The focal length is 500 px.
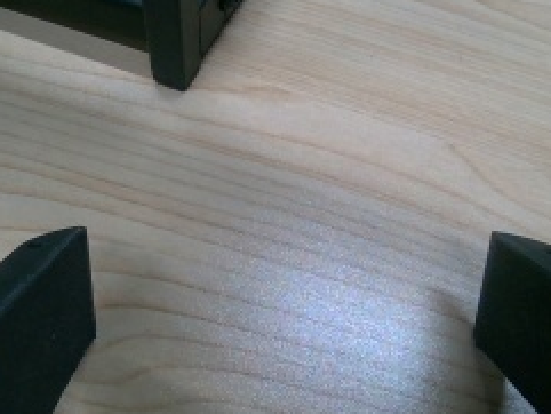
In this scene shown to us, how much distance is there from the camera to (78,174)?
0.236ft

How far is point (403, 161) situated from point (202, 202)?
0.031 metres

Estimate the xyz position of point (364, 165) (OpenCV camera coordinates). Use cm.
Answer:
(1.3, -0.6, 7.6)

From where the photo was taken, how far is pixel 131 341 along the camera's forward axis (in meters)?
0.061

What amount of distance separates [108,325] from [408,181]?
4.7 cm

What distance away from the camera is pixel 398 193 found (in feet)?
0.243

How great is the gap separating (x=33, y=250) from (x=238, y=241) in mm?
29

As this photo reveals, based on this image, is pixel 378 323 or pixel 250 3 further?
pixel 250 3

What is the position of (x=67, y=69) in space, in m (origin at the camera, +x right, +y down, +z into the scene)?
(-0.035, -0.023, 0.082)

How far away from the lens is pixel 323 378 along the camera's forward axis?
60 millimetres

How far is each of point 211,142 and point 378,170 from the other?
0.026 meters

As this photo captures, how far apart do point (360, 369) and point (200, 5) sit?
2.19 inches

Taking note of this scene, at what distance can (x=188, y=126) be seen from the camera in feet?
0.254

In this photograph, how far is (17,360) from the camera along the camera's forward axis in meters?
0.038

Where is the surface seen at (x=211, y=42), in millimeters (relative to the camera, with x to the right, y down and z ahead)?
(-11, -28, 84)

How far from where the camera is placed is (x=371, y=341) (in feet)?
0.207

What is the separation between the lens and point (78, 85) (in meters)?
0.080

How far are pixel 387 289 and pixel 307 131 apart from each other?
27mm

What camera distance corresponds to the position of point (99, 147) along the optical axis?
0.075 metres
